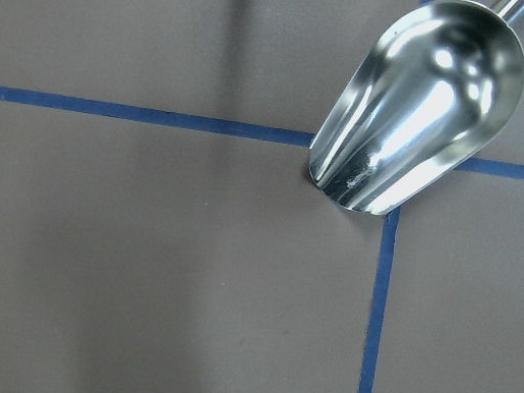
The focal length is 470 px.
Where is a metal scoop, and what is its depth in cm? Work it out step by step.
Pixel: (437, 89)
Edges: (381, 36), (504, 123)
Apparent size = sqrt((504 - 381)^2 + (123 - 36)^2) = 151 px
Real size ≈ 9.6 cm
Depth = focal length * real size / apparent size = 470 * 9.6 / 151 = 29.9 cm
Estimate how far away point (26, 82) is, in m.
0.337
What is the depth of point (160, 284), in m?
0.338
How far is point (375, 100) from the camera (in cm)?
31.0
